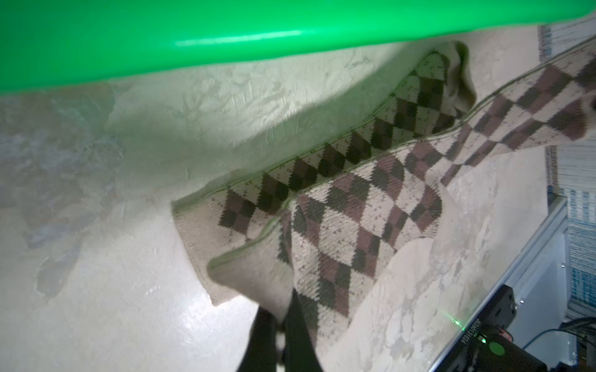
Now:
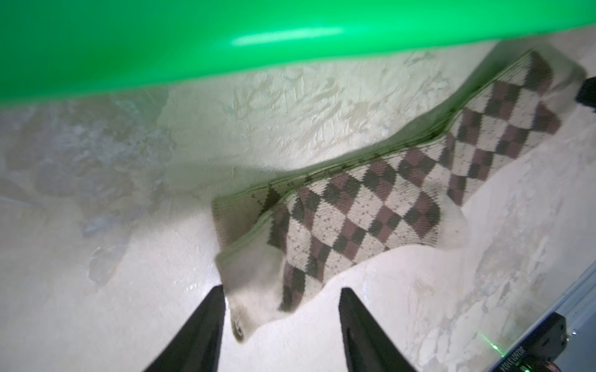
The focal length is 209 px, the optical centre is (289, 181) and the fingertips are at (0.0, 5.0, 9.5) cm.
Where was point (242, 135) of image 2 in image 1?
[194, 138]
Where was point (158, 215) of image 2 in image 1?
[111, 221]
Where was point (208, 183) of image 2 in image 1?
[162, 186]
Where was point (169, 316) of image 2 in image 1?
[129, 322]
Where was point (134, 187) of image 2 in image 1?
[83, 194]
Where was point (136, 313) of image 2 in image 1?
[92, 322]
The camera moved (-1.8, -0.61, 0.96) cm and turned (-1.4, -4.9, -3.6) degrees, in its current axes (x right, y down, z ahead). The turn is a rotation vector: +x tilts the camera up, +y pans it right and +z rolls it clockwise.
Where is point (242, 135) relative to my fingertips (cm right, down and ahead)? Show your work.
Same point in image 1: (194, 138)
Lens distortion: small
With the camera's turn undone = (194, 138) rotated by (1.4, 4.9, 3.6) degrees = (217, 129)
Shift in x = 217 − 242 = -25 px
Pixels from centre = 217 − 289 = -72 px
Depth = (focal length × move right − pixels from centre × move ahead) / shift = (209 × (-1.8) − (-72) × 0.96) / (-25) = (-376.2 − (-69.12)) / (-25) = -307.08 / (-25) = 12.3 cm
Right of the camera ≈ -2.8 cm
Down from the camera ≈ -2.5 cm
Offset = (right, down, depth) − fingertips = (-2.8, -2.5, 12.3) − (0.0, 5.0, 9.5) = (-2.8, -7.5, 2.8) cm
Would the fingertips close on that exact spot? no
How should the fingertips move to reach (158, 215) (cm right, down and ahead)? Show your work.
Same point in image 1: (111, 221)
Lens distortion: small
With the camera's turn undone = (111, 221) rotated by (1.4, 4.9, 3.6) degrees = (139, 203)
Shift in x = 139 − 158 = -19 px
Pixels from centre = 139 − 289 = -150 px
Depth = (focal length × move right − pixels from centre × move ahead) / shift = (209 × (-1.8) − (-150) × 0.96) / (-19) = (-376.2 − (-144)) / (-19) = -232.2 / (-19) = 12.2 cm
Right of the camera = (x − centre x) × depth / focal length = (158 − 289) × 12.2 / 209 = -7.6 cm
Down from the camera = (y − centre y) × depth / focal length = (215 − 181) × 12.2 / 209 = 2.0 cm
Offset = (right, down, depth) − fingertips = (-7.6, 2.0, 12.2) − (0.0, 5.0, 9.5) = (-7.6, -3.0, 2.7) cm
Would the fingertips close on that exact spot? no
